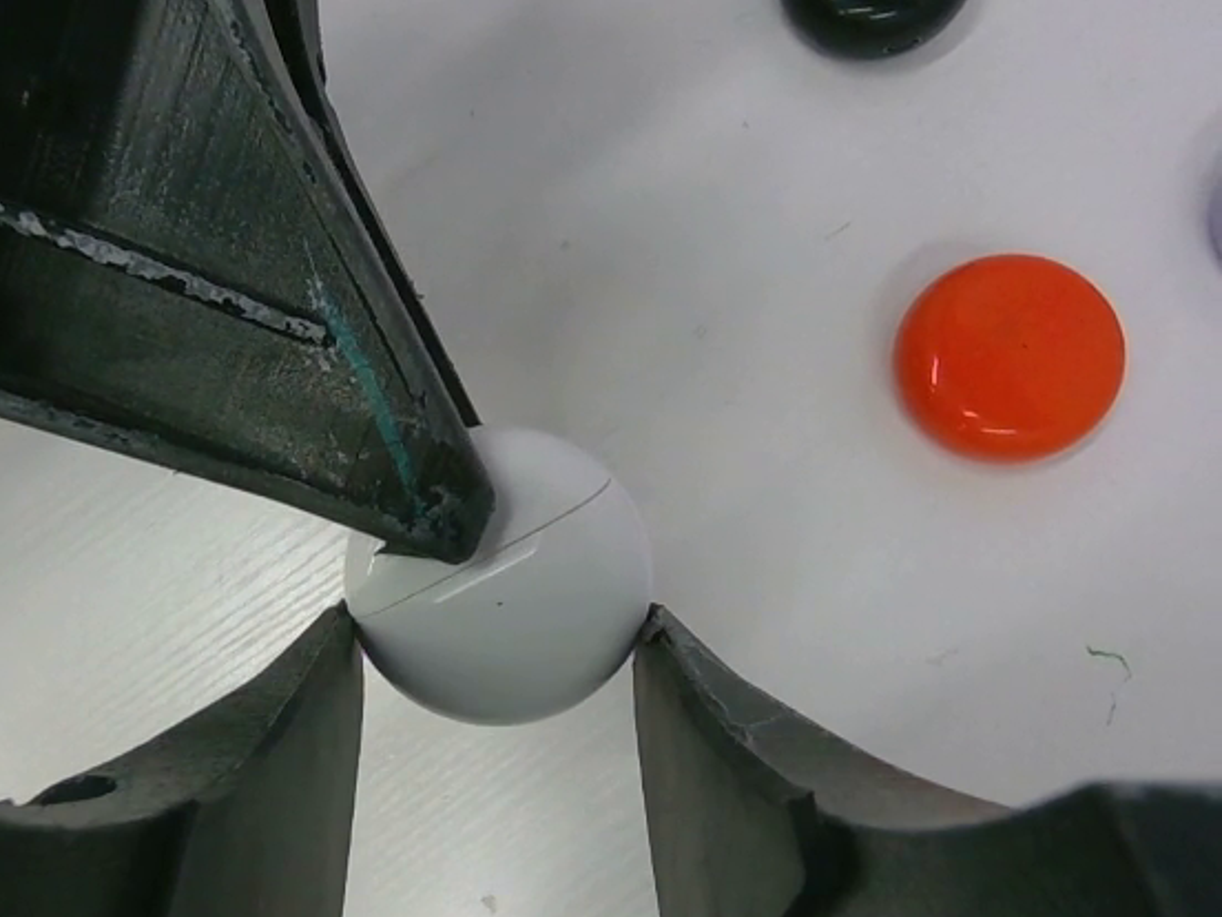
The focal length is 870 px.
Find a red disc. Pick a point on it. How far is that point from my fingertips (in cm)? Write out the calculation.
Where the fingertips would meet: pixel (502, 623), depth ~ 14.9 cm
Red disc: pixel (1008, 362), depth ~ 19.2 cm
Forward = object depth - fingertip depth = 19.2 - 14.9 = 4.3 cm
Right of the fingertips ~ 11.3 cm
Down from the fingertips ~ -5.3 cm
Straight-line distance = sqrt(forward**2 + right**2 + down**2) = sqrt(4.3**2 + 11.3**2 + (-5.3)**2) = 13.2 cm
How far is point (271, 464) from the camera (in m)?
0.117
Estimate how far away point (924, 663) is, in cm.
20.6
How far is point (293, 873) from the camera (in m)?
0.090
